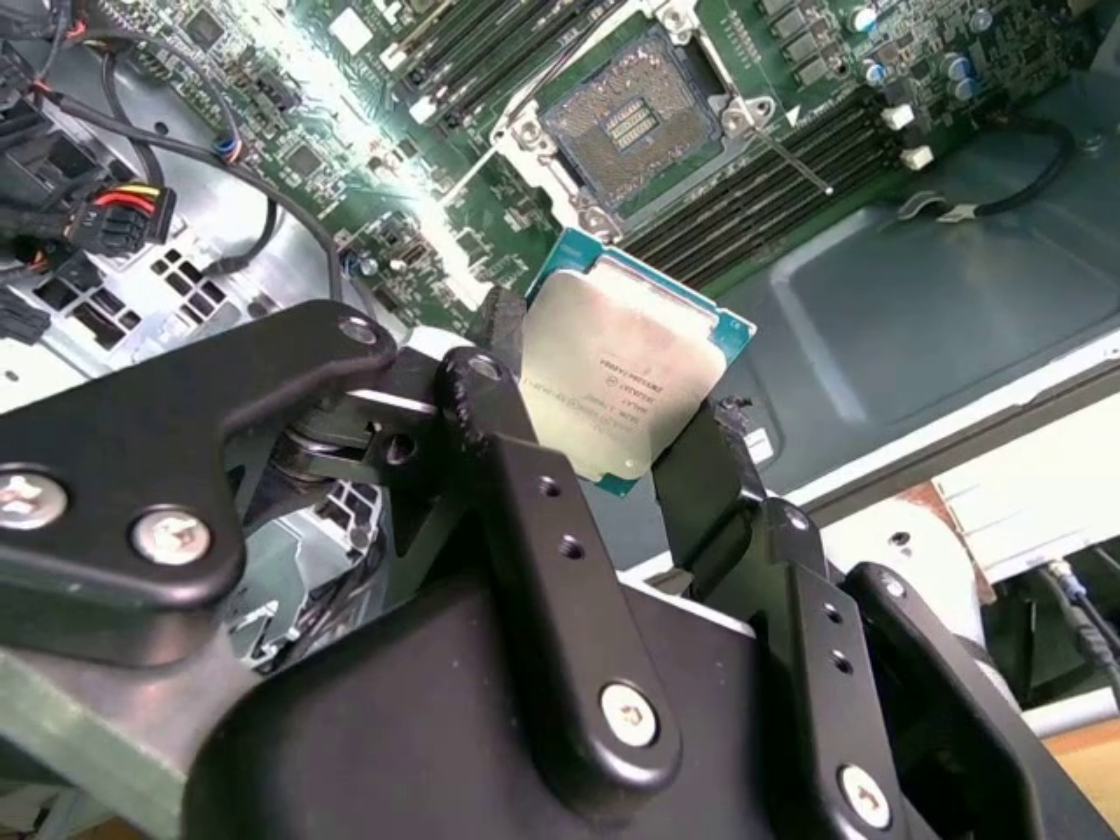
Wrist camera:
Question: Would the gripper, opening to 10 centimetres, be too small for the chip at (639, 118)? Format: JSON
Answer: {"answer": false}

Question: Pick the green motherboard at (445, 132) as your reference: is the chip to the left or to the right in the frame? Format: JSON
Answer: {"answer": "right"}

